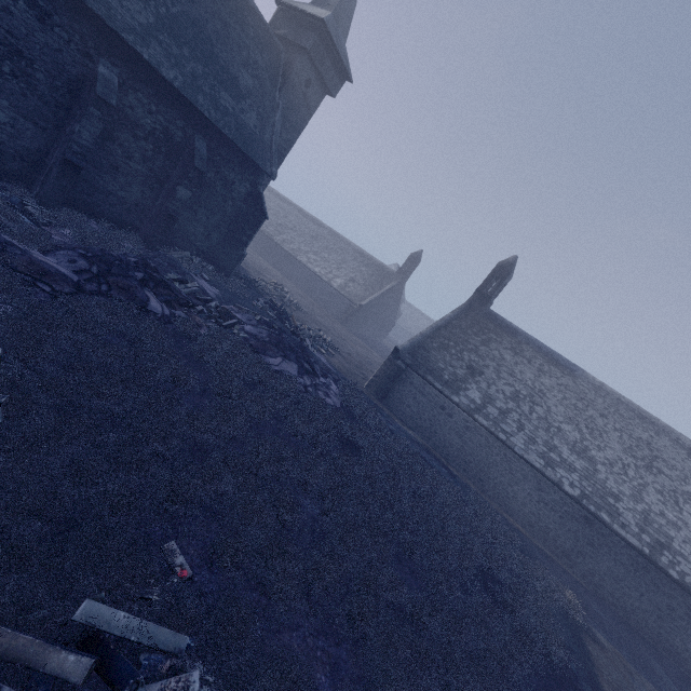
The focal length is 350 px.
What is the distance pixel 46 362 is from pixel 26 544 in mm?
3913

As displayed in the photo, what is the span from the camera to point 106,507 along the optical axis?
194 inches

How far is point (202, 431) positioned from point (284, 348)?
8.54 metres

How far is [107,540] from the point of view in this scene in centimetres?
440

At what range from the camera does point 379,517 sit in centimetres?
870

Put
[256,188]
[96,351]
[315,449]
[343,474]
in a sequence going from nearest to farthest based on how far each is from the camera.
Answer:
[96,351], [343,474], [315,449], [256,188]

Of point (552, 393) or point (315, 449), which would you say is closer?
point (315, 449)

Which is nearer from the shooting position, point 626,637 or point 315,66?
point 626,637

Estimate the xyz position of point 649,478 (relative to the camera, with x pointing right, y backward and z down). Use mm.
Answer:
(15848, -18016, 6953)

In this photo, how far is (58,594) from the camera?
378 centimetres

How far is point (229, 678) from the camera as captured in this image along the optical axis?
4.14 metres

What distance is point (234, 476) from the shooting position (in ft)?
22.7

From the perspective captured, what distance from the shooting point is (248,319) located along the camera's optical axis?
674 inches

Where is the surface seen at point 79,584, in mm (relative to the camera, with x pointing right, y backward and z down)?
(-2923, -3795, 2627)

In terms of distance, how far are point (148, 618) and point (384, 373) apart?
17718mm

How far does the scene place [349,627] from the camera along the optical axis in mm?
6066

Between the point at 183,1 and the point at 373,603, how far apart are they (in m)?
22.3

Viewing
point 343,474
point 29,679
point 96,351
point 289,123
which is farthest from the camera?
point 289,123

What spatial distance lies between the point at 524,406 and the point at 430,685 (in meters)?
17.0

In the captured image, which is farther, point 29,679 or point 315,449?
point 315,449

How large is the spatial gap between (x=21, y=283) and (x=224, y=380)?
5.17m

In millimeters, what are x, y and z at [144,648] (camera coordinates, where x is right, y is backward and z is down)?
(-2175, -3732, 3272)

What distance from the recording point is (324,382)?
54.4ft
